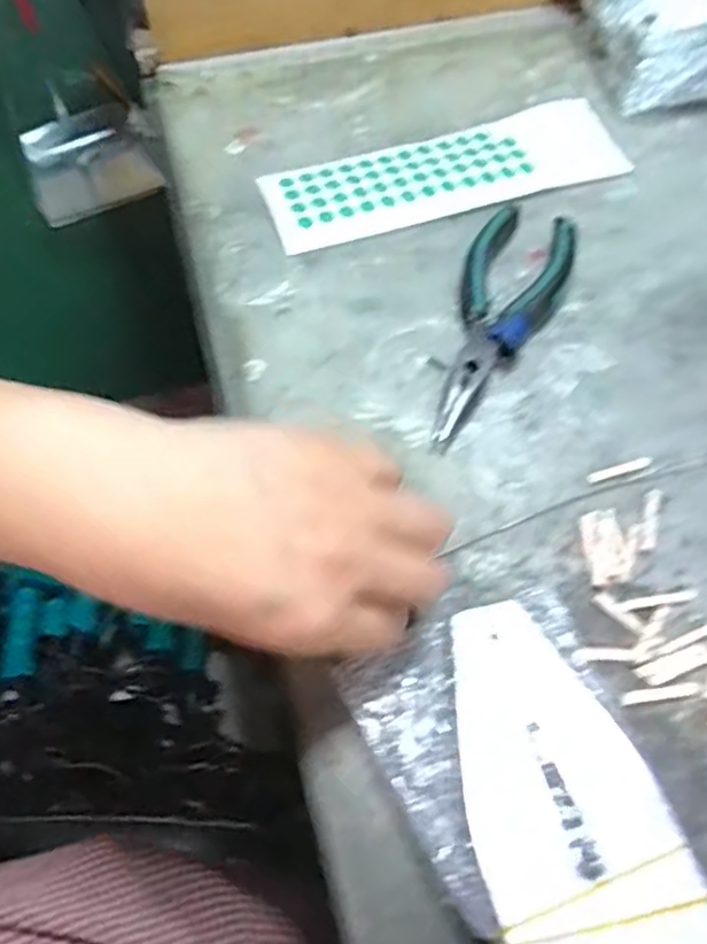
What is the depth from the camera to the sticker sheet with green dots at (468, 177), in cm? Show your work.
Edge pixels: (268, 213), (607, 129)
Physical size parallel to the image plane ≈ 21.5 cm
Size in pixels = √((607 − 268)² + (213 − 129)²) = 349 px
Focal length ≈ 710 px
Distance from the camera = focal length × physical size ÷ size in pixels = 710 × 21.5 ÷ 349 = 43.7 cm
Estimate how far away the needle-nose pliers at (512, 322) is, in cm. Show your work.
Edge pixels: (517, 206), (435, 451)
Physical size parallel to the image plane ≈ 13.5 cm
Size in pixels = √((517 − 435)² + (451 − 206)²) = 258 px
Distance from the camera = focal length × physical size ÷ size in pixels = 710 × 13.5 ÷ 258 = 37.2 cm
